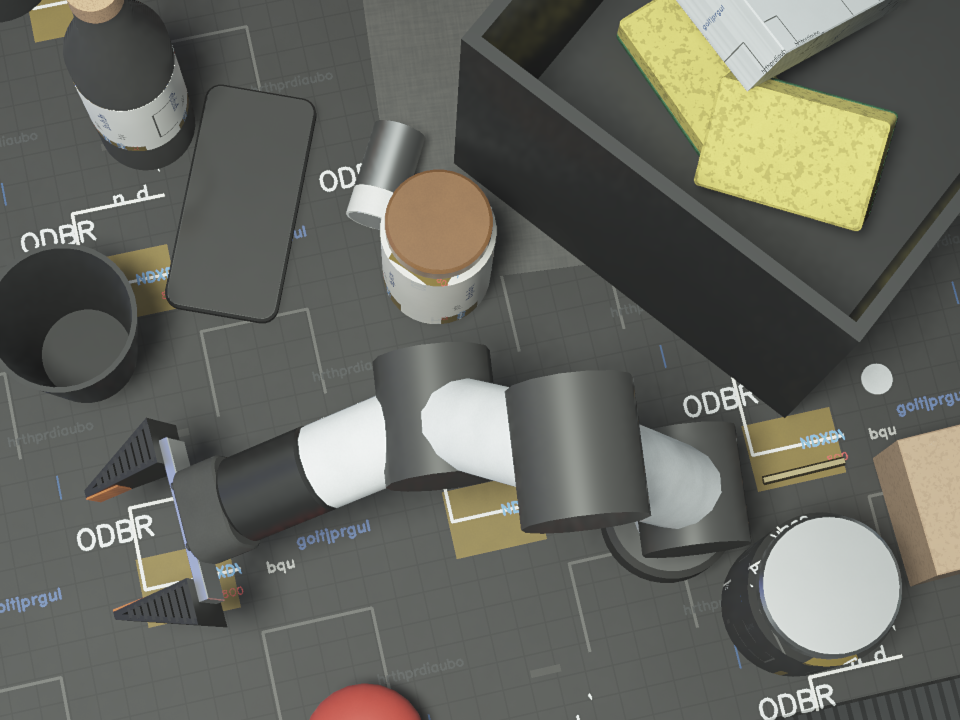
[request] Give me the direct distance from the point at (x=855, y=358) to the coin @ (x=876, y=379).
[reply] 0.02 m
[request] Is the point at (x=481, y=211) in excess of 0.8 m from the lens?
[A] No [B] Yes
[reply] [B]
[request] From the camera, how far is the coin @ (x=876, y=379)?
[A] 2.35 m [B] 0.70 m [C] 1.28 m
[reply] [C]
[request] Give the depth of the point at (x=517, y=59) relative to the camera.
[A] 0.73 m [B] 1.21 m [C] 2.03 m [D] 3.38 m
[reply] [B]
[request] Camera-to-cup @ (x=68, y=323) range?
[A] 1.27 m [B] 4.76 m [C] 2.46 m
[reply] [A]
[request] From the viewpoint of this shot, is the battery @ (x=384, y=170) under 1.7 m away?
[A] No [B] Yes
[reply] [B]
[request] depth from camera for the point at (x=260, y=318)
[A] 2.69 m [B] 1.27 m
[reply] [B]
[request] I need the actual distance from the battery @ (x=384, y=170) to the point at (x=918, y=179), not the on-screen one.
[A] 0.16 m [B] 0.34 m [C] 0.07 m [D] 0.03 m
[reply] [B]
